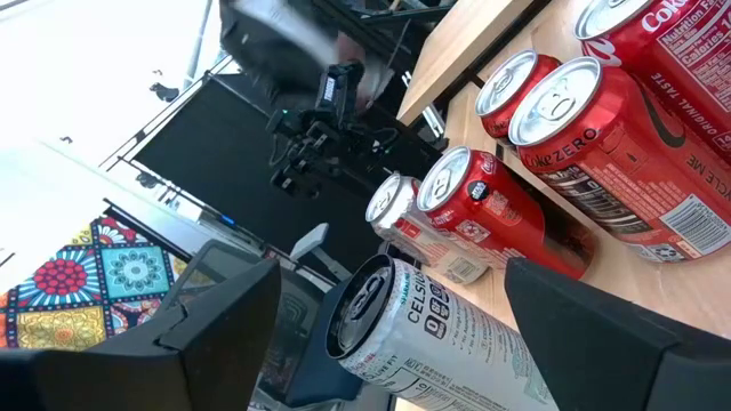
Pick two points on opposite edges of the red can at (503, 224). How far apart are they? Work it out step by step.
True span ≈ 5.4 cm
Endpoints: (483, 252), (532, 188)
Span in pixels = √((532 - 483)² + (252 - 188)²) = 81 px
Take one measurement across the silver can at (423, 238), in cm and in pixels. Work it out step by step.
True span ≈ 12.8 cm
Endpoints: (380, 187), (461, 283)
Span in pixels = √((461 - 380)² + (283 - 187)²) = 126 px
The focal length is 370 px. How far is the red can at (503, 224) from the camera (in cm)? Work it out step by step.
Distance from the camera = focal length × true span / span in pixels = 370 × 5.4 / 81 = 24.7 cm
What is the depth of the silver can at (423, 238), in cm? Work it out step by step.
Distance from the camera = focal length × true span / span in pixels = 370 × 12.8 / 126 = 37.6 cm
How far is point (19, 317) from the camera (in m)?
1.357
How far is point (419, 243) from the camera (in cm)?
36.3
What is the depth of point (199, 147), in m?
2.071
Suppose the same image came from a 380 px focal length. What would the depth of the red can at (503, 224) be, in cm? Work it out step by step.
Distance from the camera = focal length × true span / span in pixels = 380 × 5.4 / 81 = 25.3 cm
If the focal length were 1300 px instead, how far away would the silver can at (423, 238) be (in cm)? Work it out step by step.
Distance from the camera = focal length × true span / span in pixels = 1300 × 12.8 / 126 = 132.1 cm
